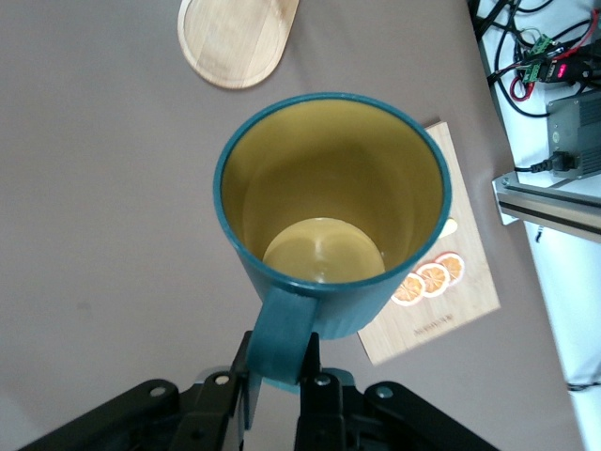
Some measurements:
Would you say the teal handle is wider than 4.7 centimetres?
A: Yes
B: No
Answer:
B
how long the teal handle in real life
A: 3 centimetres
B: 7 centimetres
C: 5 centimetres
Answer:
A
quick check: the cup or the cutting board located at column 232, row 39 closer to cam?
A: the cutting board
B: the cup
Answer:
B
